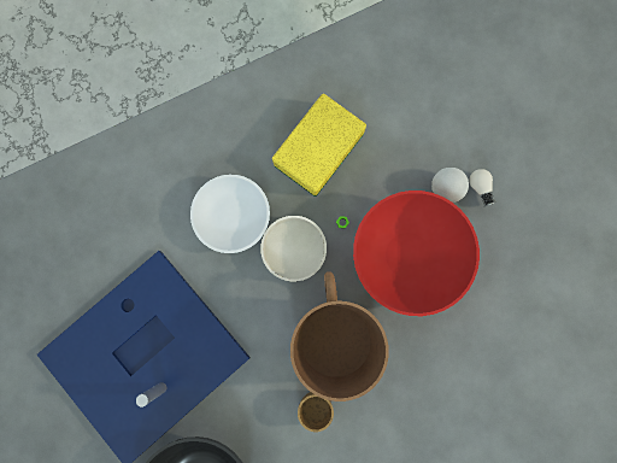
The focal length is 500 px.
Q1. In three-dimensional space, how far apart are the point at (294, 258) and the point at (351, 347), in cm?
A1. 11.8

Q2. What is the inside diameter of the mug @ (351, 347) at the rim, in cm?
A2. 8.8

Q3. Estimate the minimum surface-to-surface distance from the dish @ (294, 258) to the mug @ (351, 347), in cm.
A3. 1.4

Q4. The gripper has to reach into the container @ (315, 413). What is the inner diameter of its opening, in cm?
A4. 3.4

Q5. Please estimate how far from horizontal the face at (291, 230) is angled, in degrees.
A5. 0

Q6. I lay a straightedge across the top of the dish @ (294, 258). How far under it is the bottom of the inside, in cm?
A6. 1.8

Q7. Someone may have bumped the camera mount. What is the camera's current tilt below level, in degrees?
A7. 83

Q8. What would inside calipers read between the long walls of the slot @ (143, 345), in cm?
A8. 3.4

